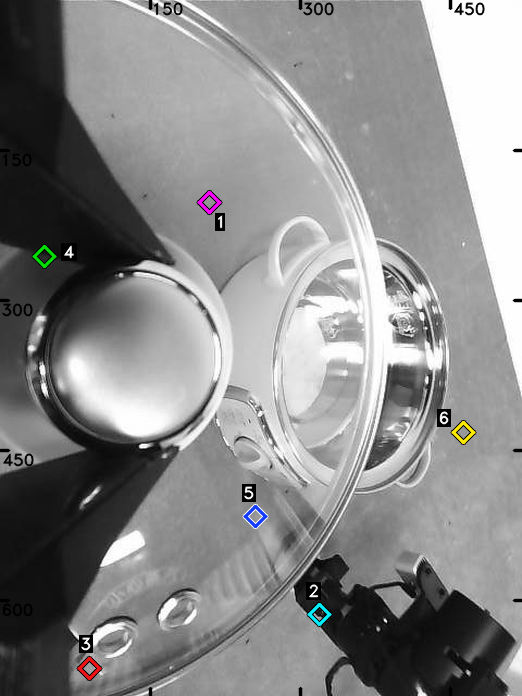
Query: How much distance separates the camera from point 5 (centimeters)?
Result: 54.3 cm
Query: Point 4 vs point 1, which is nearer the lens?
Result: point 4
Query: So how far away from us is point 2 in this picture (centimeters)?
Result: 49.1 cm
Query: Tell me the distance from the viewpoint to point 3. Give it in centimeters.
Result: 37.9 cm
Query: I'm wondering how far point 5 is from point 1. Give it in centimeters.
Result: 33.7 cm
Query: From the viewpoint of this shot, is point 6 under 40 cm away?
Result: no
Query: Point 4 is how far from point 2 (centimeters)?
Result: 48.0 cm
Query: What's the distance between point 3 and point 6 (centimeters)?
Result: 62.7 cm
